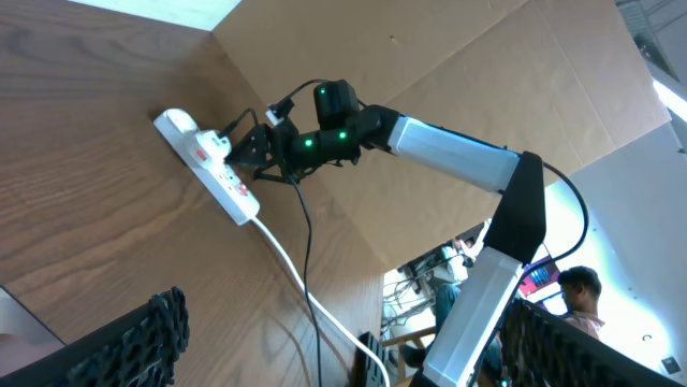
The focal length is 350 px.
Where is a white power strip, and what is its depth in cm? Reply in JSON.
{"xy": [175, 124], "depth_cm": 51.9}
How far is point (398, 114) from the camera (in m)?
0.528
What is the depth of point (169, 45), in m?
0.692
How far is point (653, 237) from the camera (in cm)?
328.3
